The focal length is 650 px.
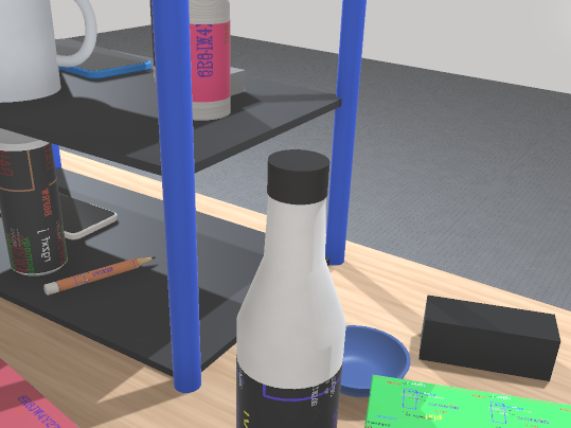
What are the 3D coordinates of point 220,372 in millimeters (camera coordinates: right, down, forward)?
(-52, 129, 526)

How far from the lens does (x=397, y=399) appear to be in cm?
40.8

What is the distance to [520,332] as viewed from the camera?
0.519 metres

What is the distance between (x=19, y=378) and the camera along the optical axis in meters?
0.454

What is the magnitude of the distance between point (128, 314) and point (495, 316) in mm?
320

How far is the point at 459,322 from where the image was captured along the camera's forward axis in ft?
1.736

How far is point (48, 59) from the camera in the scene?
1.896 ft

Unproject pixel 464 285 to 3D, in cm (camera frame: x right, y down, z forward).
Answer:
(18.5, 7.4, 66.3)

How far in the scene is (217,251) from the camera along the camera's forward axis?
27.43 inches

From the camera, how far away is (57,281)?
24.13 inches

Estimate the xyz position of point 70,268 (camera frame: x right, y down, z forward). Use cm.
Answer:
(-21.4, 5.5, 65.5)

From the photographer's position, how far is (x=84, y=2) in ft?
1.906

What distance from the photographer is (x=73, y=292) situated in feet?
2.015
